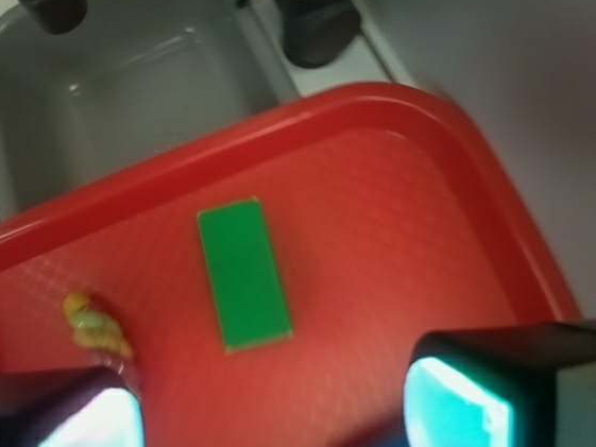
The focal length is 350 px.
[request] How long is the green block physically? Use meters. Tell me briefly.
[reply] around 0.06m
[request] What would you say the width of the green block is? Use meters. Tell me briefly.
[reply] Roughly 0.03m.
